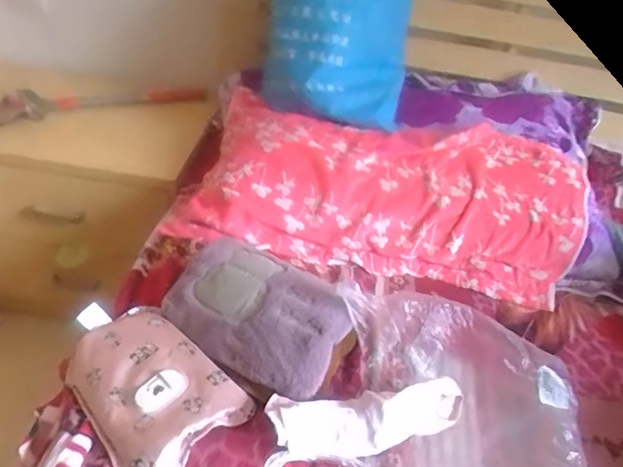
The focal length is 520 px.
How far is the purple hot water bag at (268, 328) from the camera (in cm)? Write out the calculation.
Edges: (178, 277), (331, 360)
True span ≈ 22.8 cm
Apparent span = √((331 − 178)² + (360 − 277)²) = 174 px
Distance from the camera = focal length × true span ÷ apparent span = 520 × 22.8 ÷ 174 = 68.1 cm
